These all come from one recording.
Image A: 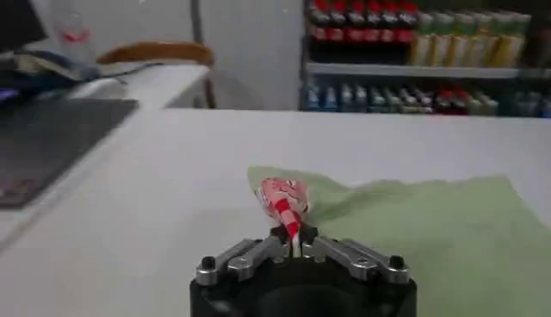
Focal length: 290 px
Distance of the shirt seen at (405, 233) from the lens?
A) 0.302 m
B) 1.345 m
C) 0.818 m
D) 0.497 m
A) 0.302 m
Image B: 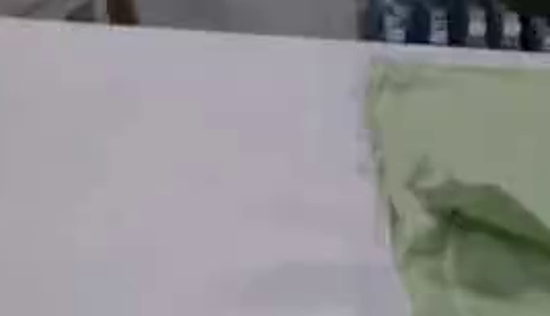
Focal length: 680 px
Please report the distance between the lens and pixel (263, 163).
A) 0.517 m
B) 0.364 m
B) 0.364 m
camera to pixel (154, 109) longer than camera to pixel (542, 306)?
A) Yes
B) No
A) Yes
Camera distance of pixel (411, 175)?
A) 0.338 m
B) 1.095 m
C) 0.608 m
A) 0.338 m
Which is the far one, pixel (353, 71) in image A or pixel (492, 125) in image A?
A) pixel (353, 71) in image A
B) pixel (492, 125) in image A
A) pixel (353, 71) in image A
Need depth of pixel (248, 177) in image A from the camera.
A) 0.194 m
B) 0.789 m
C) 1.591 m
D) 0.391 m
D) 0.391 m
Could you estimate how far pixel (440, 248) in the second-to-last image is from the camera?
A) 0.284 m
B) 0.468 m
A) 0.284 m
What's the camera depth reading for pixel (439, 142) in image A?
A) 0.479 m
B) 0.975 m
A) 0.479 m
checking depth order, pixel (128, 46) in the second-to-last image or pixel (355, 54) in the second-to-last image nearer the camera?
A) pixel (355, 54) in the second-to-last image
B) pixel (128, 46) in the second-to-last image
A) pixel (355, 54) in the second-to-last image
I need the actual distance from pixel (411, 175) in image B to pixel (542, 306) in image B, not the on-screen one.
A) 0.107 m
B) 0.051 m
A) 0.107 m
